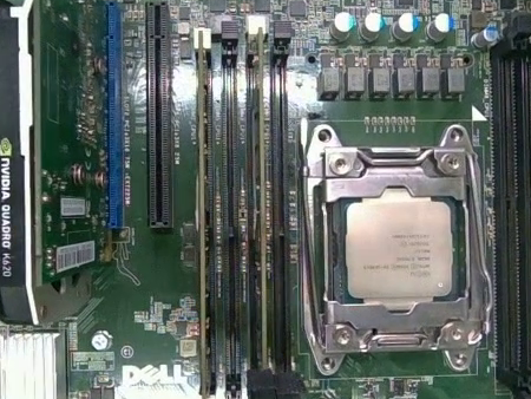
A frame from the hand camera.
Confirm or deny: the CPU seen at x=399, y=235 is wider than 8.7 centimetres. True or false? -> false
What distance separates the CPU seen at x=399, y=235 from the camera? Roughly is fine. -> 0.19 metres.
